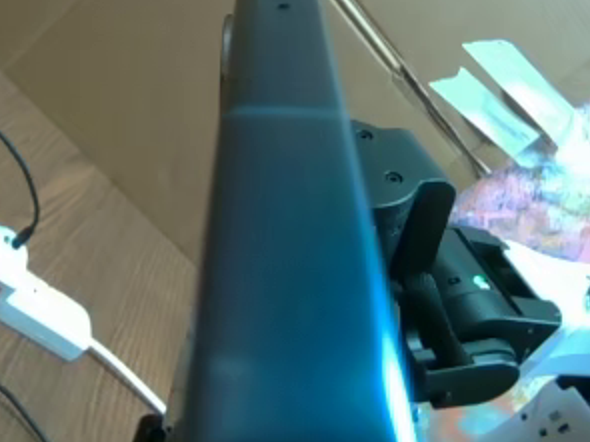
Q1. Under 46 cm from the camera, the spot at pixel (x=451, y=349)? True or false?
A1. True

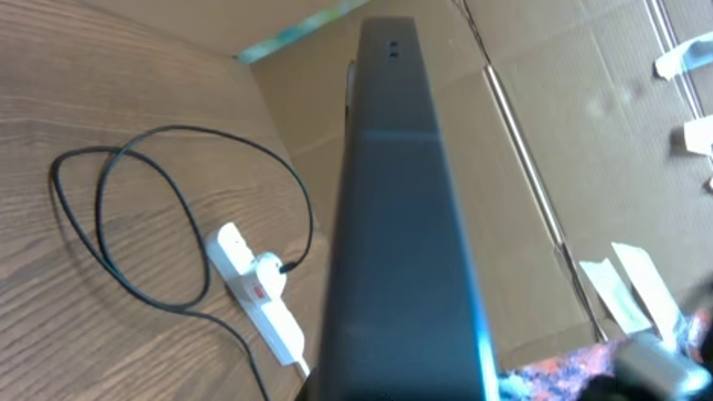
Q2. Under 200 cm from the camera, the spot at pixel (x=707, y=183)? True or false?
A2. True

